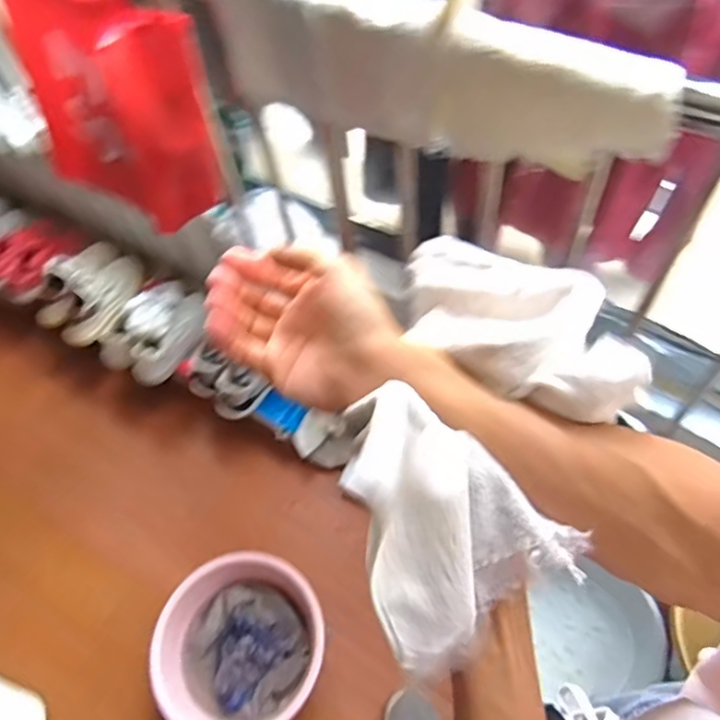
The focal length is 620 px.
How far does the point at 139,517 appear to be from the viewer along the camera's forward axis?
5.046 ft

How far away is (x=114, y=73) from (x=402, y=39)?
0.452m

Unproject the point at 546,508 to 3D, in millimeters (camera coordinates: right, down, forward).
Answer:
(105, 83, 352)

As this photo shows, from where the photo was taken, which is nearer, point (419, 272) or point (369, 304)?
point (369, 304)

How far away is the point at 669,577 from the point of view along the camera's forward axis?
1.131 feet

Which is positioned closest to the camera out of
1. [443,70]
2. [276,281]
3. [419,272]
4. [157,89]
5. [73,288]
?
[276,281]

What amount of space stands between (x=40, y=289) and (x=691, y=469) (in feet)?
5.342

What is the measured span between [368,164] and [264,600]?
972 mm

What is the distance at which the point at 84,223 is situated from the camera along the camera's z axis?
5.732ft

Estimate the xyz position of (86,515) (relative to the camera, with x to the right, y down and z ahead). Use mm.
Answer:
(-665, 376, 1547)

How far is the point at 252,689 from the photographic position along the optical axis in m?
1.292

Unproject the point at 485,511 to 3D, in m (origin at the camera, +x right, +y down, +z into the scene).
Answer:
(0.069, 0.082, 0.343)

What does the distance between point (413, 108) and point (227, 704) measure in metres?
1.178

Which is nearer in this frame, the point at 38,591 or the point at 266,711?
the point at 266,711

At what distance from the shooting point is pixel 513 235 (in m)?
1.366

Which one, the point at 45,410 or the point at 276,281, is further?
the point at 45,410

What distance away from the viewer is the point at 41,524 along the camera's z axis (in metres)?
1.525

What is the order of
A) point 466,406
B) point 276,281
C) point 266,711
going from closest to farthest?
point 466,406 → point 276,281 → point 266,711

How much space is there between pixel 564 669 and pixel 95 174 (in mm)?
1354

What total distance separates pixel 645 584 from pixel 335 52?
26.74 inches

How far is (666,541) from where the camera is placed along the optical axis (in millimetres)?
339

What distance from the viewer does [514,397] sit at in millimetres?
363

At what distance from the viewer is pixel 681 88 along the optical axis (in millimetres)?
603
